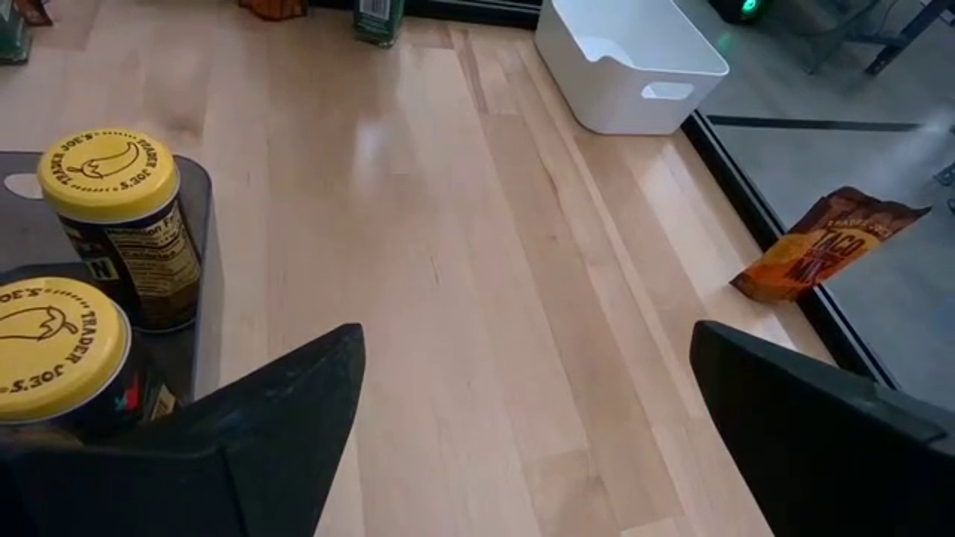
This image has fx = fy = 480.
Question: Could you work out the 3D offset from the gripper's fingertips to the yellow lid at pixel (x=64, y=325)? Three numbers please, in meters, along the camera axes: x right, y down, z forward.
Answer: -0.150, 0.002, 0.053

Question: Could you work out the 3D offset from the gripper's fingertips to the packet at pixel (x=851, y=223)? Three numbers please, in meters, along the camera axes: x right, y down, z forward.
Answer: 0.258, -0.049, 0.233

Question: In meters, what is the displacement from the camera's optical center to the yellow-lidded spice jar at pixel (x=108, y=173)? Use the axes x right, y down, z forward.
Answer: -0.153, -0.038, 0.199

